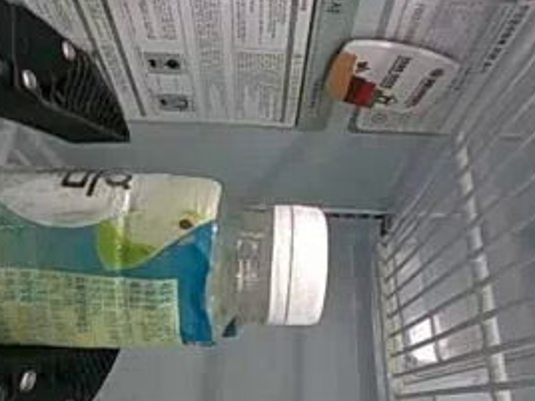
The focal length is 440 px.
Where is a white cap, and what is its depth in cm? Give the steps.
Location: (300, 234)
Opposite edges: (296, 323), (302, 206)
Size in pixels = sqrt((302 - 296)^2 + (323 - 206)^2) = 117 px
Actual size: about 3.8 cm
Distance = focal length * actual size / size in pixels = 440 * 3.8 / 117 = 14.3 cm
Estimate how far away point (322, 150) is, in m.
0.320
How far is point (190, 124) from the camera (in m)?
0.296
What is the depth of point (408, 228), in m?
0.359
